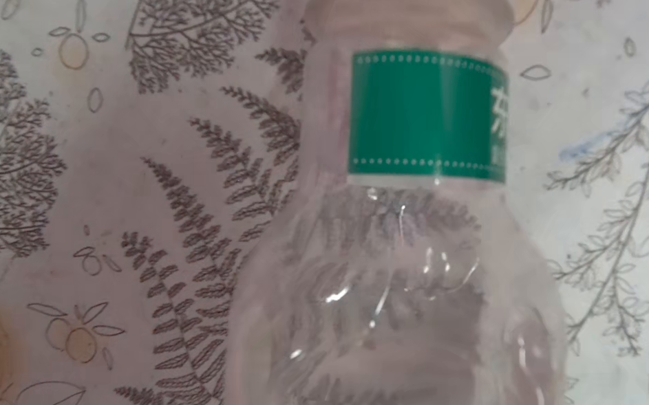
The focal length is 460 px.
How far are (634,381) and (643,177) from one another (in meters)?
0.05

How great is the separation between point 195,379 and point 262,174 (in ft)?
0.20

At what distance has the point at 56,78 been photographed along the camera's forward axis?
148mm

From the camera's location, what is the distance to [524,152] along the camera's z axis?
0.370ft

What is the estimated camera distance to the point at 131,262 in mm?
145

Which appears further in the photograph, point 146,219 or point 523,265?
point 146,219

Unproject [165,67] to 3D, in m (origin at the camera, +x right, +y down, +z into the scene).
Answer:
(-0.043, -0.034, 0.138)

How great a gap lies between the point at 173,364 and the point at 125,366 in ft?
0.05

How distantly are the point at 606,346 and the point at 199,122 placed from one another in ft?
0.41

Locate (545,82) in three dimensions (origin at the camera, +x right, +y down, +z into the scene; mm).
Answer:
(55, -28, 110)

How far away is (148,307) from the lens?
0.475 feet

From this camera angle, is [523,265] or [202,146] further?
[202,146]

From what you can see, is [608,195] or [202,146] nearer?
[608,195]

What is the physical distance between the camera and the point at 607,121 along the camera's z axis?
0.350 feet

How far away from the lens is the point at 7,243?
0.16 m

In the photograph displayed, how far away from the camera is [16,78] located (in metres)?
0.15

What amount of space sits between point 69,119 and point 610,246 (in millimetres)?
154

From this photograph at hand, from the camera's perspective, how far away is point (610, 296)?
0.11 m

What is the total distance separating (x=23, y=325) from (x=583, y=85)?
176 millimetres

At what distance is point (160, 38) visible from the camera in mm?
138

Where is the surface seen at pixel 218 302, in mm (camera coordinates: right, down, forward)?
(-30, 28, 138)
